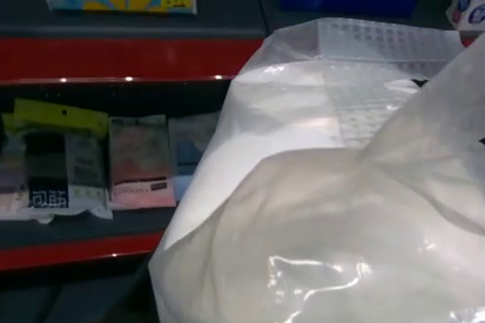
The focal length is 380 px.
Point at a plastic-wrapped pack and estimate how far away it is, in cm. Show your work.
Pixel: (142, 189)
Edges: (111, 164), (172, 160)
Size in pixels = sqrt((172 - 111)^2 + (164 - 160)^2) = 61 px
Physical size ≈ 11.2 cm
Depth = focal length * physical size / size in pixels = 380 * 11.2 / 61 = 69.8 cm
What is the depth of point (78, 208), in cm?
66.6
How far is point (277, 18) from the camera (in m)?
0.394
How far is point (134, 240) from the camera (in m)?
0.699
